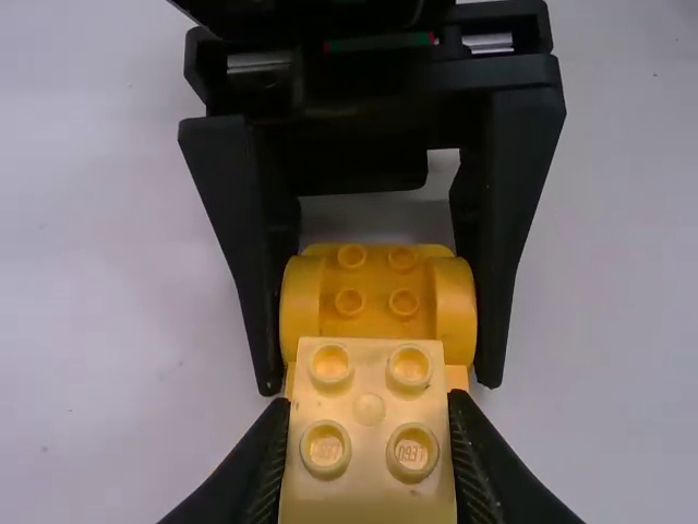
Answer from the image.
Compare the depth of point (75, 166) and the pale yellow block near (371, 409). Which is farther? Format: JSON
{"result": "point (75, 166)"}
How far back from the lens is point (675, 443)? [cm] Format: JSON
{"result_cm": 13.0}
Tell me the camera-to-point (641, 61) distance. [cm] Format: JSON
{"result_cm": 23.4}
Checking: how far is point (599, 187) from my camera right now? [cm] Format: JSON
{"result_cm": 18.6}
